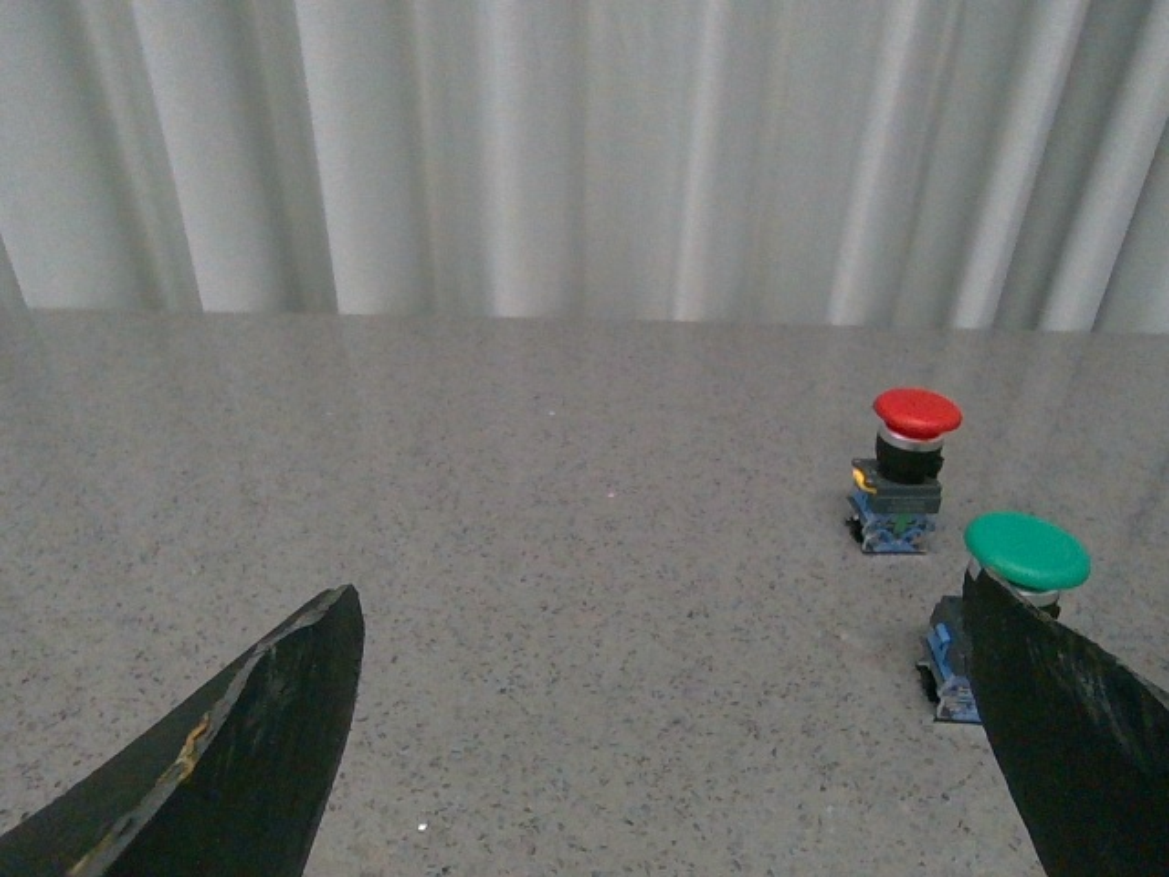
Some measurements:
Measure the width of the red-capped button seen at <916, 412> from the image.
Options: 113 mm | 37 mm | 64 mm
37 mm
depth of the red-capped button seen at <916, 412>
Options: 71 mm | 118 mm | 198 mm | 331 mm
331 mm
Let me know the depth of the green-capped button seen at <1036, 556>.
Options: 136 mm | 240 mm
240 mm
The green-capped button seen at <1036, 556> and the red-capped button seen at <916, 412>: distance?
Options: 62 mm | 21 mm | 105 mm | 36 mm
105 mm
